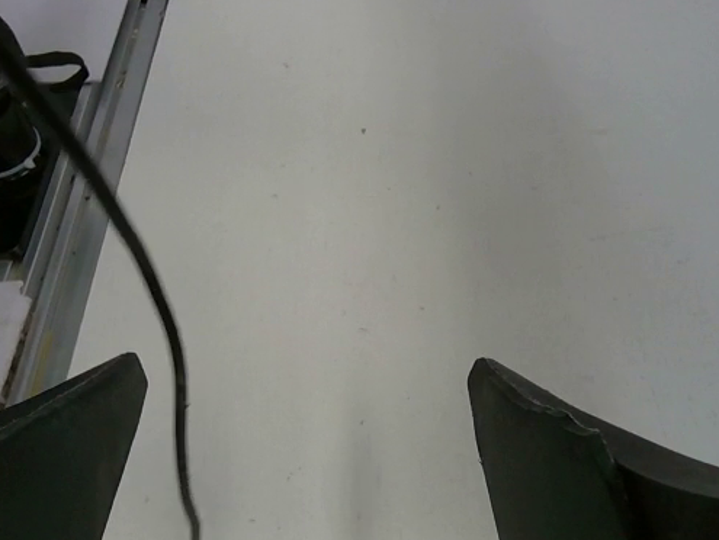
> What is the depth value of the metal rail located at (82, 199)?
~47.6 centimetres
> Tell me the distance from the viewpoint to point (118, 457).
~13.2 centimetres
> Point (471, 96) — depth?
~53.7 centimetres
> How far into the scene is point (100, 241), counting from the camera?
~44.6 centimetres
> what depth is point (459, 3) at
~62.1 centimetres
